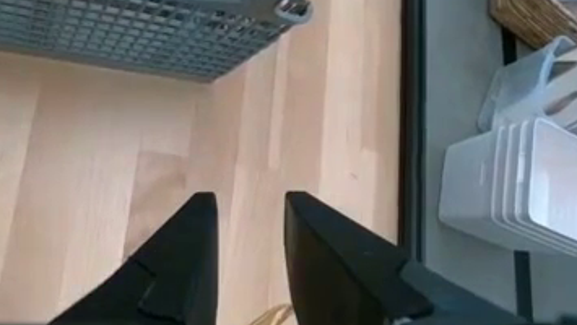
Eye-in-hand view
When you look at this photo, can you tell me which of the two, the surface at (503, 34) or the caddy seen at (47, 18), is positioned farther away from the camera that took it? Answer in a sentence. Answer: For the surface at (503, 34) versus the caddy seen at (47, 18), the deeper object is the surface at (503, 34).
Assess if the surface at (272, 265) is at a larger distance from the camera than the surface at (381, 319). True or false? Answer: true
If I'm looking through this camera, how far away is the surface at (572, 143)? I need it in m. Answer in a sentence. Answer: In camera coordinates, the surface at (572, 143) has a depth of 1.657 meters.
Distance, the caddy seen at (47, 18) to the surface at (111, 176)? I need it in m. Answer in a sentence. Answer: The estimated distance from the surface at (111, 176) to the caddy seen at (47, 18) is 0.149 meters.
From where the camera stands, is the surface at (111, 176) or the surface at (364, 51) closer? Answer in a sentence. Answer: Of the surface at (111, 176) and the surface at (364, 51), the one in front from the camera's view is the surface at (111, 176).
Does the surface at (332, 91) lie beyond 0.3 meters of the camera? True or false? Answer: true
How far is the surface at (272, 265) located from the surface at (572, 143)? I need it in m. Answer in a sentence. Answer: Between the surface at (272, 265) and the surface at (572, 143), the distance is 1.419 meters.
